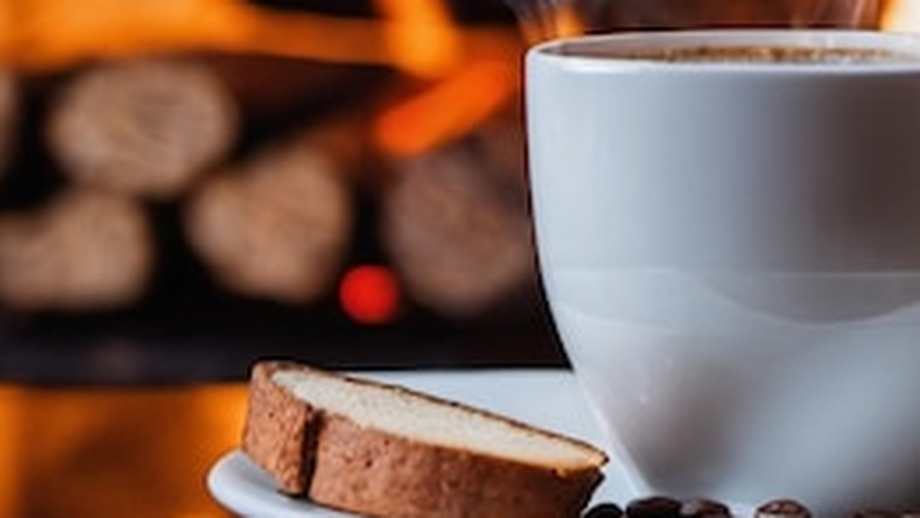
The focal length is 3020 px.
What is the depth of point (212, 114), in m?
1.932
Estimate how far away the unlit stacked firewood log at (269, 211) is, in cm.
192.7
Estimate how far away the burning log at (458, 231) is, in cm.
191.9
